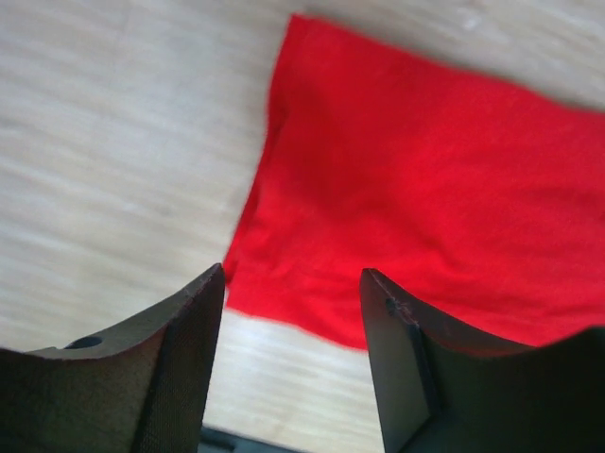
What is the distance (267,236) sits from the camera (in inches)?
9.26

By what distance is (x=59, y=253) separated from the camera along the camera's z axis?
0.838ft

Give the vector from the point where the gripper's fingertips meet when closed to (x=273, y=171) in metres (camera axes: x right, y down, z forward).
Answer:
(-0.014, -0.051, 0.063)

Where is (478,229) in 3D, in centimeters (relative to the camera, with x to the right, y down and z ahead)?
(10.7, 0.1, 22.5)

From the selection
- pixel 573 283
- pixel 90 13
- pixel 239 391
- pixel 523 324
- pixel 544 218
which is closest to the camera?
pixel 90 13

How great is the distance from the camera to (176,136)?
0.21m

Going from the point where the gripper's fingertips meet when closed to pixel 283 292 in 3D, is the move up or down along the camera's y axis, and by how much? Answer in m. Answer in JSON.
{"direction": "down", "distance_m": 0.026}

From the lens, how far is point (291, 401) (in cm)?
32.5

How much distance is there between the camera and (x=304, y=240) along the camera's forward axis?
0.23 m

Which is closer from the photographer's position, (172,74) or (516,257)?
(172,74)

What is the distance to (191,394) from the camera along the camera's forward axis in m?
0.10

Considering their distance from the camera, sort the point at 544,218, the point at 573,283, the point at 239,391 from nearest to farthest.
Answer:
1. the point at 544,218
2. the point at 573,283
3. the point at 239,391

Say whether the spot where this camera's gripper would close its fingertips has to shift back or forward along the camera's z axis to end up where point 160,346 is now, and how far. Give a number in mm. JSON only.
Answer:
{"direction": "back", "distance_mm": 72}

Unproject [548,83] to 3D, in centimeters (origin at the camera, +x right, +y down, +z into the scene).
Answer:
(12.1, -7.2, 18.1)

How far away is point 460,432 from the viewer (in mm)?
65

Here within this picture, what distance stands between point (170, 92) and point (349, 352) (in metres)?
0.22

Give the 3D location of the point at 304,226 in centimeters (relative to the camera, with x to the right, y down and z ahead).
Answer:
(0.1, -0.2, 23.0)

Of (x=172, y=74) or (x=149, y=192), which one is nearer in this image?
(x=172, y=74)

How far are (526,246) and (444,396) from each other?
198mm

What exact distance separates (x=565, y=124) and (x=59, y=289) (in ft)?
1.13

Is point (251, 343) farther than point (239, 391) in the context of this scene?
No

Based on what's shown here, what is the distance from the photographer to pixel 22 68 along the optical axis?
19.3 cm

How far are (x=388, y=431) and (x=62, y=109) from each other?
0.22m

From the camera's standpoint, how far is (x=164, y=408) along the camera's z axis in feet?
0.27

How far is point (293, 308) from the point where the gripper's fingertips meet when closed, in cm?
12.2

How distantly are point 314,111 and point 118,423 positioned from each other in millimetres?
167

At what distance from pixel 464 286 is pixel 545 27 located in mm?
153
